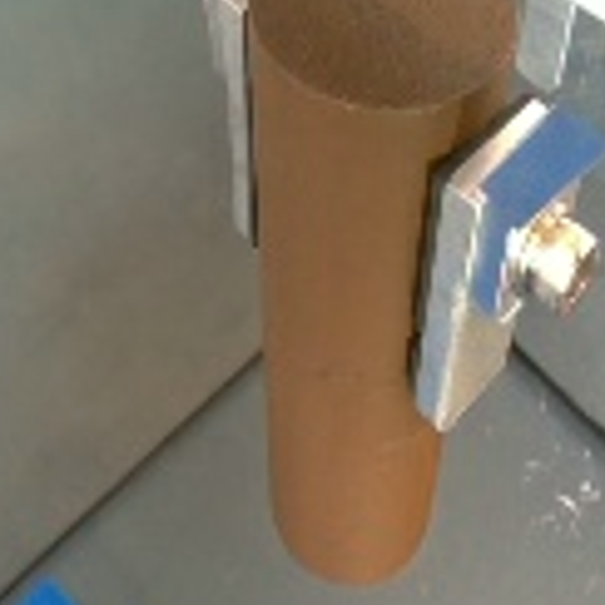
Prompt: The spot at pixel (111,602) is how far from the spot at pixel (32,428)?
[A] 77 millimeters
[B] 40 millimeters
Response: A

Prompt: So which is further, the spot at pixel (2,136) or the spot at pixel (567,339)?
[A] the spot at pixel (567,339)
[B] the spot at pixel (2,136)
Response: A

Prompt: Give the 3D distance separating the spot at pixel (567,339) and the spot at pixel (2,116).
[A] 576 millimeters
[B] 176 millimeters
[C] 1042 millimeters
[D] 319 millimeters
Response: D

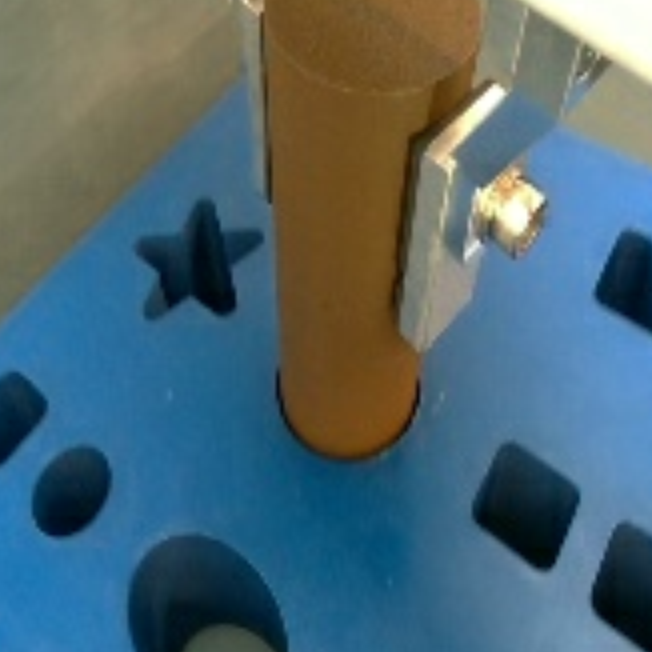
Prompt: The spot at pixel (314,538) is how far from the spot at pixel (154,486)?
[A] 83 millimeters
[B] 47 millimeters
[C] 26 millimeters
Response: B

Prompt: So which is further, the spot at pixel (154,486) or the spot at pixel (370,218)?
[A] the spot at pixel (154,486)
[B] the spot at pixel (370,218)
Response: A

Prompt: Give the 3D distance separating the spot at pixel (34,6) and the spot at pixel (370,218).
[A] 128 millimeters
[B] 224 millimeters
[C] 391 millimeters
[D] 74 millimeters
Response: B

